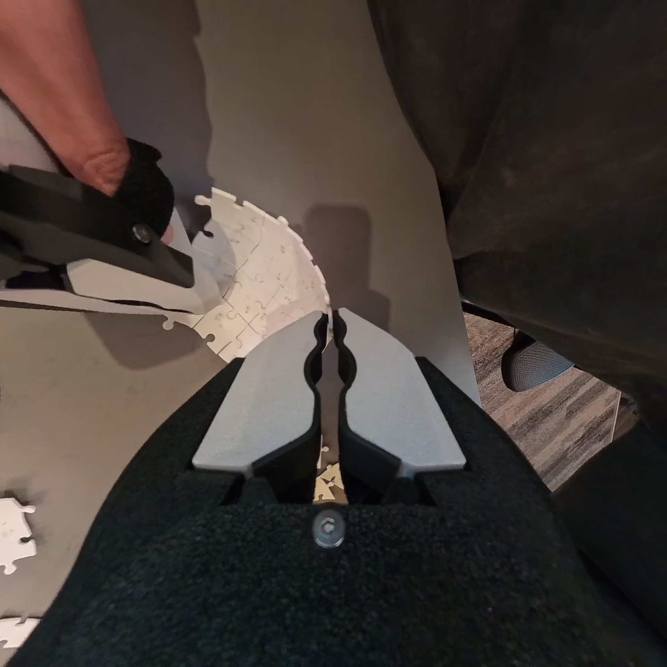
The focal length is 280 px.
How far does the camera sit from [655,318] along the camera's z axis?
139 millimetres

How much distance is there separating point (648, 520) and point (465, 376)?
0.602 feet

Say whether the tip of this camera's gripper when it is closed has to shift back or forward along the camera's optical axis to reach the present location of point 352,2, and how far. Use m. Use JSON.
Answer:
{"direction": "forward", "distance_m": 0.023}

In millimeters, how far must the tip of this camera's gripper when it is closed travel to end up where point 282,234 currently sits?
48

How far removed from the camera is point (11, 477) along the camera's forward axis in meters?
0.176

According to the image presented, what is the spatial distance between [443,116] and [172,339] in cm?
23.3

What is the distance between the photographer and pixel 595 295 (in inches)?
6.36

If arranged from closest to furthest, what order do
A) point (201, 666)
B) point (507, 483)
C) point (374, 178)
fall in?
1. point (201, 666)
2. point (507, 483)
3. point (374, 178)

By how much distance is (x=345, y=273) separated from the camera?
0.223 meters

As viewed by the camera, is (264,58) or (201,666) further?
(264,58)

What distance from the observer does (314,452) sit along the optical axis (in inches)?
2.84

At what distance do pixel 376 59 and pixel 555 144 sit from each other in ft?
0.407

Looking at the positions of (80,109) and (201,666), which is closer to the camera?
(201,666)

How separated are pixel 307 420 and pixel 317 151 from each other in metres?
0.182

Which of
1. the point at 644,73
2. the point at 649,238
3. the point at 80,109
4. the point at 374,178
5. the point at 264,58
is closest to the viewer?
the point at 80,109

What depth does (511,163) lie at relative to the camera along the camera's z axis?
0.162m

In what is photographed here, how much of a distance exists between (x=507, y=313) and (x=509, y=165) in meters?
0.122

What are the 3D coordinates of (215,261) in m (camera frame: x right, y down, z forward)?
(-0.072, -0.044, 0.171)

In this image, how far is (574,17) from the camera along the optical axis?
4.35 inches

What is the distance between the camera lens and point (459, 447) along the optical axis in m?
0.066

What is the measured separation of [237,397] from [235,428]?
11mm

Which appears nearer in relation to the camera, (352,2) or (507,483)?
(507,483)

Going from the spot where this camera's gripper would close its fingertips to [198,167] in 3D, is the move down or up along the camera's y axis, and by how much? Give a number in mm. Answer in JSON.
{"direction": "up", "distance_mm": 87}

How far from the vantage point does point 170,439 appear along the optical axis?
0.224 feet

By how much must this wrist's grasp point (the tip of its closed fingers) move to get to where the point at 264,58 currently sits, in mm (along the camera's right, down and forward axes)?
(-38, -145, 14)

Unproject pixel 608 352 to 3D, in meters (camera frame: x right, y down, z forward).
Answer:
(0.173, 0.012, 0.176)

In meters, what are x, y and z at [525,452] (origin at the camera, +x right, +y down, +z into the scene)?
(1.350, 0.833, 1.965)
